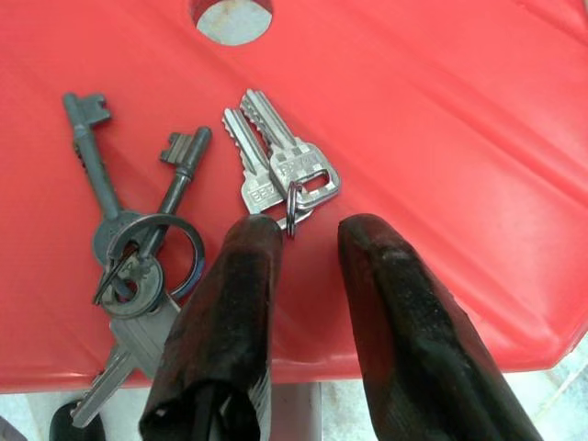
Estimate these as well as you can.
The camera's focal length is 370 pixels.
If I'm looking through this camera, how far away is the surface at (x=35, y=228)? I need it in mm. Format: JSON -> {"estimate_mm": 117}
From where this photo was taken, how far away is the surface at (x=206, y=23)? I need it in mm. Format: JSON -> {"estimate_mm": 138}
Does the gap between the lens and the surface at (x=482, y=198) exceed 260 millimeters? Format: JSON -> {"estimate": false}
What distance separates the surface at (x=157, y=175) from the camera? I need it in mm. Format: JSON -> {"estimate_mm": 122}
